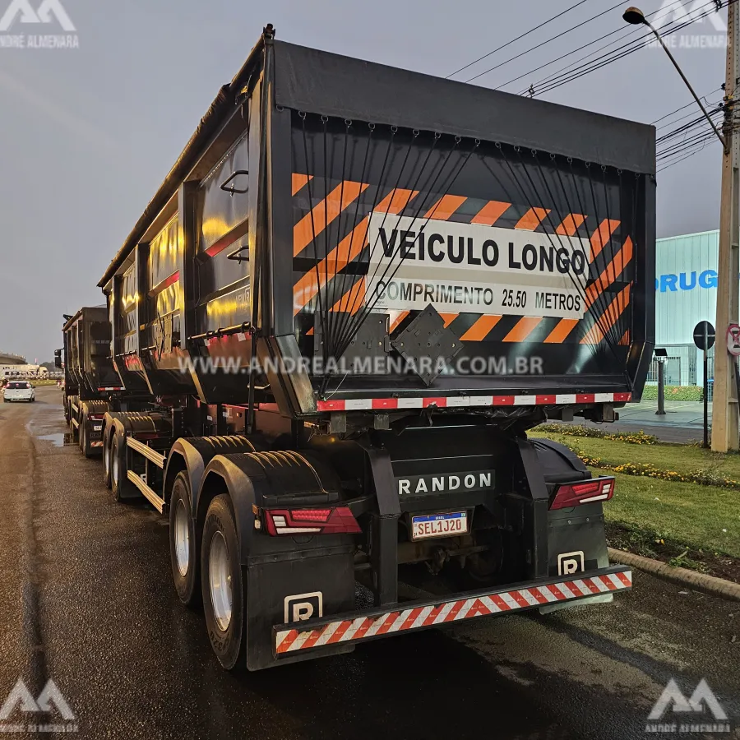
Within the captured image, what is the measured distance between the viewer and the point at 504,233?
3.89 metres

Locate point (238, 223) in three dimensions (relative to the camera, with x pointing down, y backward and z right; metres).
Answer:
(-0.93, -3.87, -0.84)

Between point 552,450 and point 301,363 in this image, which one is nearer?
point 301,363

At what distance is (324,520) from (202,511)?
131 cm

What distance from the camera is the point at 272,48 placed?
3.13 meters

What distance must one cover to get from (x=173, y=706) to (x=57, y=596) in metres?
2.19

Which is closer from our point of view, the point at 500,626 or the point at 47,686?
the point at 47,686

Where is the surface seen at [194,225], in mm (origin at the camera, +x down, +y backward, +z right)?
(-1188, -5004, -1446)

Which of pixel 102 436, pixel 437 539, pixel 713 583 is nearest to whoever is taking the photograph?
pixel 437 539

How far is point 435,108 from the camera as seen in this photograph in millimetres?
3635

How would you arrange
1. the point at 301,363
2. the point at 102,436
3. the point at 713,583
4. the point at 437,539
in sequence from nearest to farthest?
the point at 301,363, the point at 437,539, the point at 713,583, the point at 102,436

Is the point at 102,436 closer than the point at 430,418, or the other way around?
the point at 430,418

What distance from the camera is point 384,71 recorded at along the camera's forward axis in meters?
3.46

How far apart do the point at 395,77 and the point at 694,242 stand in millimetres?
29295

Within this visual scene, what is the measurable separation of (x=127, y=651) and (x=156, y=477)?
10.8 feet

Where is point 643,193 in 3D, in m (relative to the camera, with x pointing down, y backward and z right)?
(-1.28, -4.41, 1.99)

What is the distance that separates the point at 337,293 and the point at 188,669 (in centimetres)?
247

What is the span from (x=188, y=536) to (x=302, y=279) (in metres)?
2.32

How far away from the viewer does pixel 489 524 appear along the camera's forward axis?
13.4 ft

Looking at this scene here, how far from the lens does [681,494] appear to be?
24.9 ft

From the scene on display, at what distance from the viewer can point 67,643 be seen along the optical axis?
4.09 metres

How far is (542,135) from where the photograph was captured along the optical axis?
400 cm

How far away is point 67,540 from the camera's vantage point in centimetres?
657
